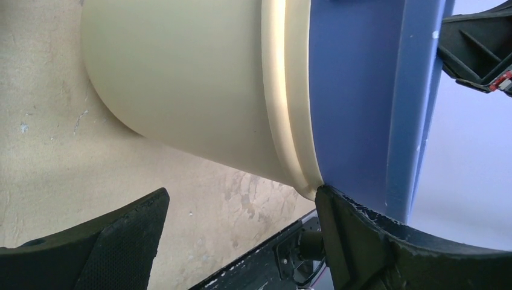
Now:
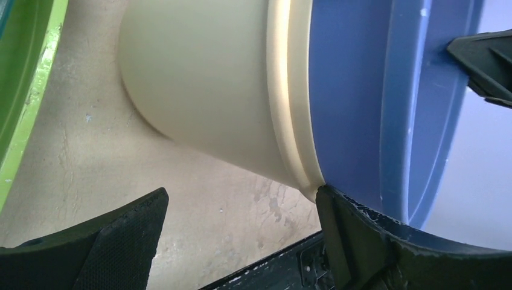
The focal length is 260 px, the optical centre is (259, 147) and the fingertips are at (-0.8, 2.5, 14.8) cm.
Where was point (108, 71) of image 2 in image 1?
[45, 73]
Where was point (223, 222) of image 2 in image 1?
[194, 226]
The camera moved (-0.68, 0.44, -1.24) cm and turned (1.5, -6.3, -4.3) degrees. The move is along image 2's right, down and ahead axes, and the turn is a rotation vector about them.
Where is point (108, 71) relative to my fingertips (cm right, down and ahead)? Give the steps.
In image 1: (45, 73)
Lens distortion: small, but there's too little parallax to triangulate reliably
Depth: about 29.0 cm
Right of the camera: about -17.0 cm
Down from the camera: about -8.6 cm
Offset = (right, down, depth) - fingertips = (-17.0, -8.6, 29.0) - (-0.8, 2.5, 14.8) = (-16.2, -11.1, 14.2) cm
Between the fingers? no
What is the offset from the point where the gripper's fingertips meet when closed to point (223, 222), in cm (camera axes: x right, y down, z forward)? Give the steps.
In image 1: (194, 226)
Lens distortion: small
With the camera's turn undone = (194, 226) rotated by (-1.5, 6.3, 4.3) degrees = (217, 228)
Disparity in x = 217 - 223 = -6 px, too small to triangulate
Depth: about 38.9 cm
Right of the camera = (x - centre x) * depth / focal length = (223 - 259) * 38.9 / 260 = -5.4 cm
Down from the camera = (y - centre y) * depth / focal length = (222 - 147) * 38.9 / 260 = 11.2 cm
Offset = (right, down, depth) - fingertips = (-5.4, 11.2, 38.9) - (-0.8, 2.5, 14.8) = (-4.6, 8.7, 24.1) cm
Between the fingers? no
